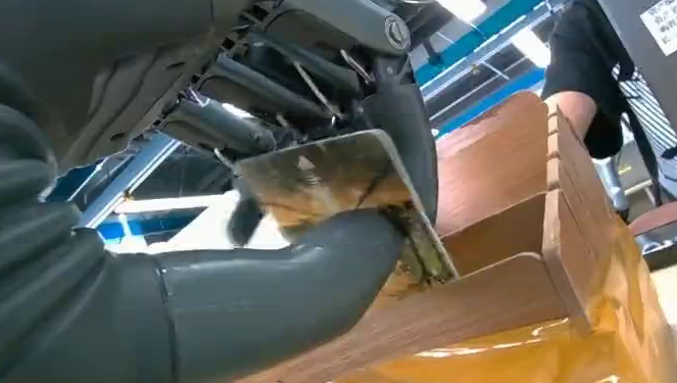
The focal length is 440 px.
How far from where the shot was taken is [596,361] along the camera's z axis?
84 millimetres

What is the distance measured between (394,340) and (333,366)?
0.075 feet

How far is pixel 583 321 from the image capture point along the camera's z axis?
0.084 metres

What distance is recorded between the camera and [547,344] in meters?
0.088

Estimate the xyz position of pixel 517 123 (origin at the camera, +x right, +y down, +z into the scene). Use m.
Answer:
(0.089, -0.034, 0.213)

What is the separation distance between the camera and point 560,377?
0.088 m

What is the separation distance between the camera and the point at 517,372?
92 millimetres

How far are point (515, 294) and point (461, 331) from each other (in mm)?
16

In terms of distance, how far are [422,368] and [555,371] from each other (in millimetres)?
32

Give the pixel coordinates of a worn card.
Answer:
[333, 187]

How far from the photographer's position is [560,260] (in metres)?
0.086

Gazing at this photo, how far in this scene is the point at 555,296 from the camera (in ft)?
0.284

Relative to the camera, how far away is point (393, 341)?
11.1cm

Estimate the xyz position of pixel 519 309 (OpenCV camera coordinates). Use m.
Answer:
(0.040, 0.026, 0.091)

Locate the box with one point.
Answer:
(511, 201)
